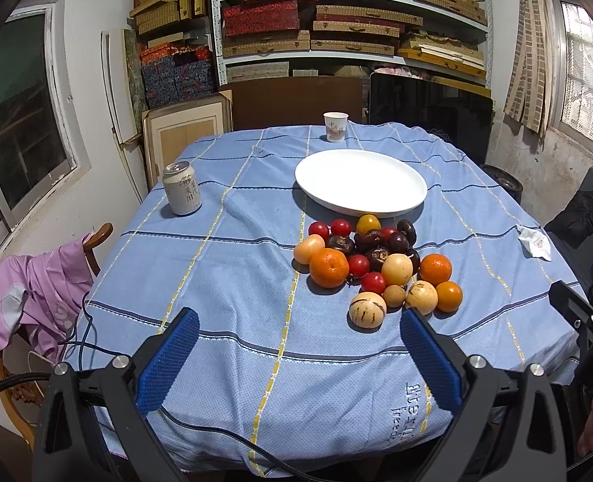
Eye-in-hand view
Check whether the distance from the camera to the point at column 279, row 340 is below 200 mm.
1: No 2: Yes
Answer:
1
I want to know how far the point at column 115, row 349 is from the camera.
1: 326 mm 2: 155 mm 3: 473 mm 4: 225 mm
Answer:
4
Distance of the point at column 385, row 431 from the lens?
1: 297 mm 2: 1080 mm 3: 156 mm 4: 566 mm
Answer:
3
